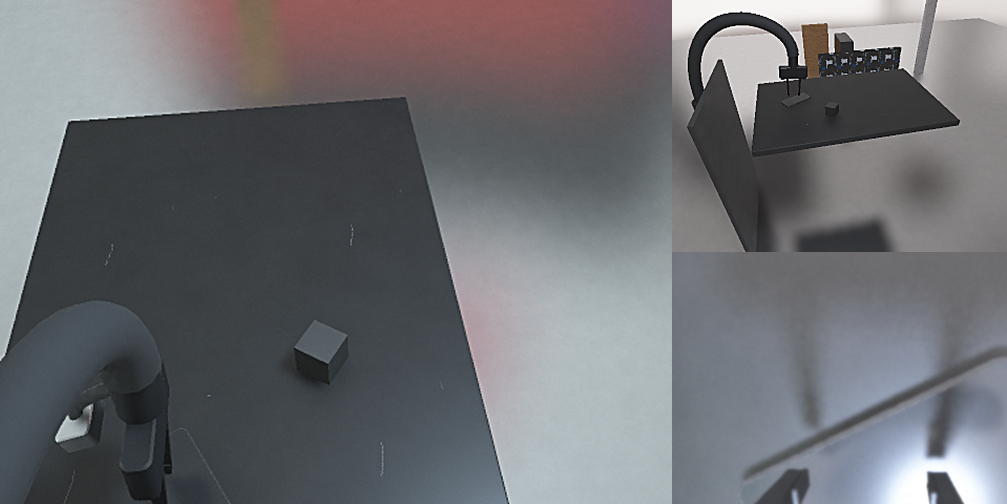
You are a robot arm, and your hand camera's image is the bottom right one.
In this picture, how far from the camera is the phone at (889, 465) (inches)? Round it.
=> 5 inches.
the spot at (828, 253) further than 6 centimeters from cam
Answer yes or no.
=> Yes.
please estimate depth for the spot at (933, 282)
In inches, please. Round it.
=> 5 inches.
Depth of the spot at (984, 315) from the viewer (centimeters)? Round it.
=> 13 centimeters.
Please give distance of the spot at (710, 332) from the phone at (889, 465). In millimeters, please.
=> 103 millimeters.
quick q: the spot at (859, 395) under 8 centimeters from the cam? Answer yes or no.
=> No.
